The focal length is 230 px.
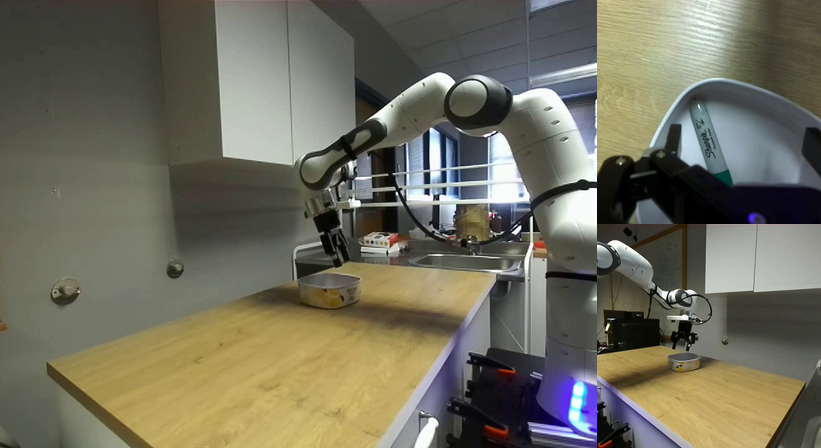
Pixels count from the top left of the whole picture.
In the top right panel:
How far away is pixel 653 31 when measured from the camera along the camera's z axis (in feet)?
0.904

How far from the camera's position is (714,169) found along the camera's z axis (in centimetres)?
26.4

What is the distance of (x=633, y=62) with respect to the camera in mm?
275

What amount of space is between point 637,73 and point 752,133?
0.520 feet

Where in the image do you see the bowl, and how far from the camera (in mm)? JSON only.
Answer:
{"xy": [762, 131], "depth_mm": 281}

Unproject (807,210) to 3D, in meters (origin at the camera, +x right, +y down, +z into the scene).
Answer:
(0.036, 0.036, 0.086)

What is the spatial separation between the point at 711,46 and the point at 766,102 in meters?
0.098

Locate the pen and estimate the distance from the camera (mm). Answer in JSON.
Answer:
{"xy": [709, 140], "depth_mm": 265}

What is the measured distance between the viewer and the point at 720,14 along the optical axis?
0.282 meters

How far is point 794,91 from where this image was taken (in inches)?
11.43

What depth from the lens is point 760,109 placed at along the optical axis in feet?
0.892

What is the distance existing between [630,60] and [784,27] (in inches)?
7.66

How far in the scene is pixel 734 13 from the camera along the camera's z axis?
283 mm

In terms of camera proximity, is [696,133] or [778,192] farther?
[696,133]

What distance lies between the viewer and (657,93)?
0.278m

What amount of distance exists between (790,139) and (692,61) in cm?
15.3

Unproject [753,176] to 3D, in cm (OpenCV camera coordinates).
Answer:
(5.4, 7.9, 28.3)

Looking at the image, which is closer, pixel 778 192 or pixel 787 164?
pixel 778 192
